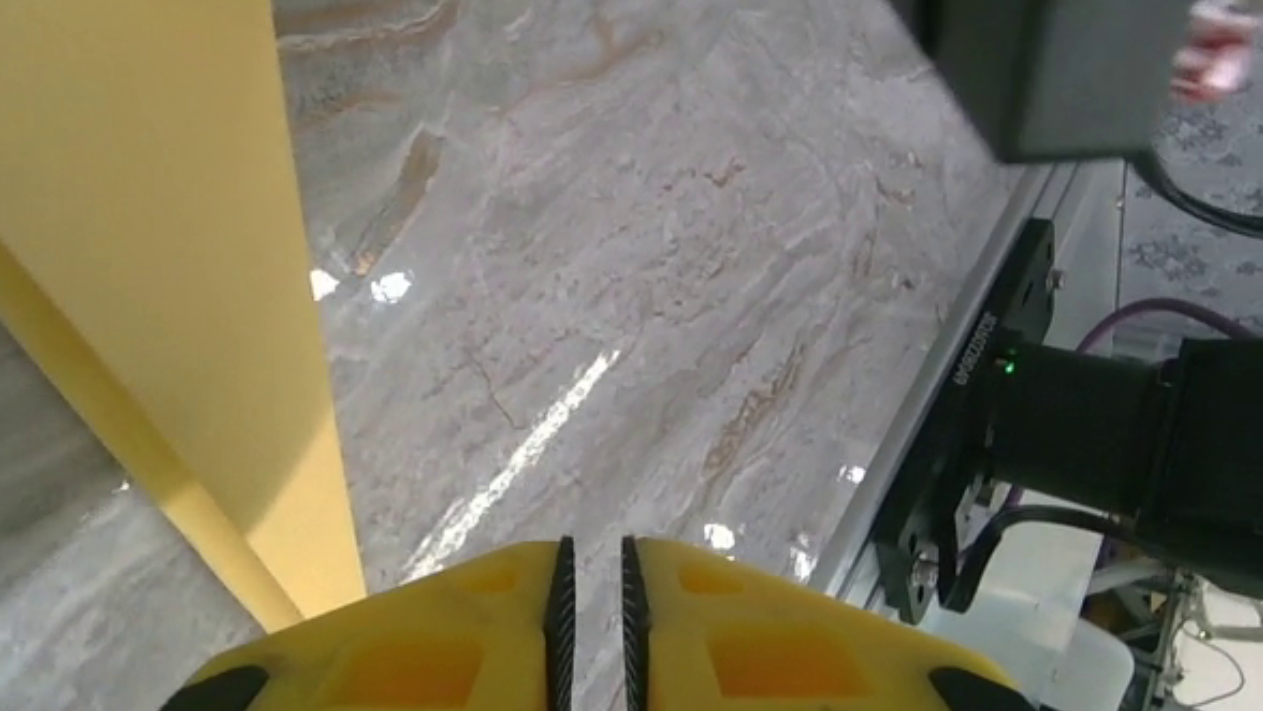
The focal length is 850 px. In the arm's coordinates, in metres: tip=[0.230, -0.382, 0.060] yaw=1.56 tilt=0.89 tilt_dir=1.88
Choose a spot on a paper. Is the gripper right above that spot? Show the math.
Paper: at (104, 138)
Going straight down, the gripper lands at: (348, 464)
Offset right in the image ≈ -0.029 m
Offset up in the image ≈ 0.049 m
Image right, in the arm's axes = (cos(yaw), sin(yaw)) = (cos(1.56), sin(1.56)) = (0.011, 1.000)
Image up, in the arm's axes = (-sin(yaw), cos(yaw)) = (-1.000, 0.011)
Move = offset right * image right + offset up * image up = -0.029 * (0.011, 1.000) + 0.049 * (-1.000, 0.011) = (-0.049, -0.028) m
Goal = tip + move = (0.230, -0.382) + (-0.049, -0.028) = (0.181, -0.410) m
Distance to move = sqrt((-0.049)^2 + (-0.028)^2) = 0.056 m
Lined up (within 0.02 m)? 0.056 >= 0.02, so no
